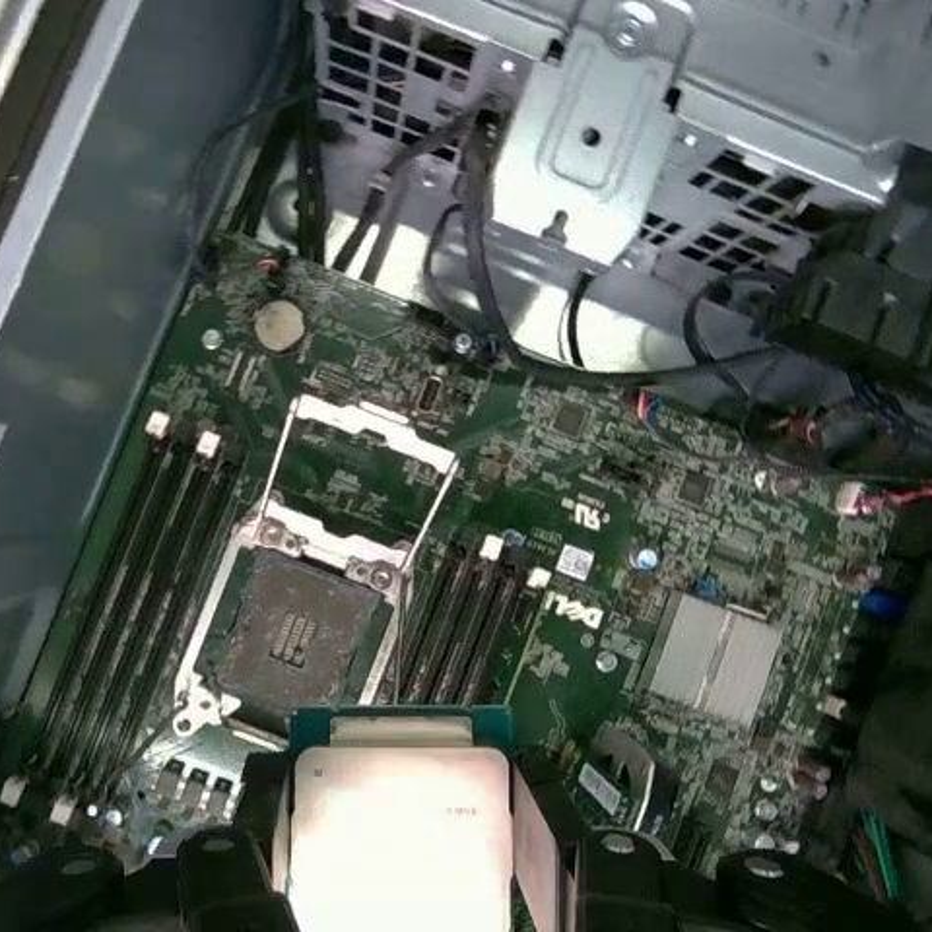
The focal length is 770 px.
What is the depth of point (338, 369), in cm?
31.1
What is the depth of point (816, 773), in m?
0.304
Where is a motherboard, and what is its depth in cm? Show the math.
Position in the image: (354, 513)
Edge pixels: (96, 512), (826, 782)
Apparent size = sqrt((826 - 96)**2 + (782 - 512)**2) = 778 px
True size ~ 30.9 cm
Distance = focal length * true size / apparent size = 770 * 30.9 / 778 = 30.6 cm
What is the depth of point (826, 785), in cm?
30.4
